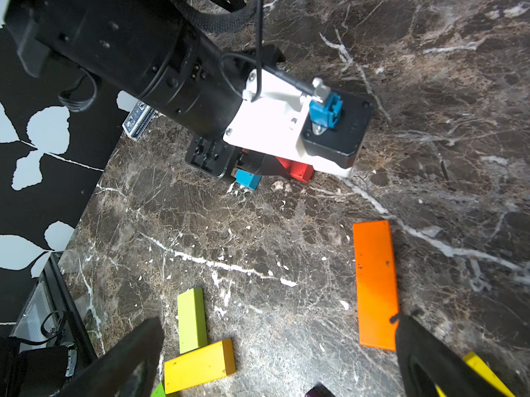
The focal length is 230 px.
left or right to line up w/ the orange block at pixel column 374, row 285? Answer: right
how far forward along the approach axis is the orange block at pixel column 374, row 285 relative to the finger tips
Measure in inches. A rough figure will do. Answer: 3 in
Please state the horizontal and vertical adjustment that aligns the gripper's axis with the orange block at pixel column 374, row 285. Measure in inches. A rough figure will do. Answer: right 3 in, then down 2 in
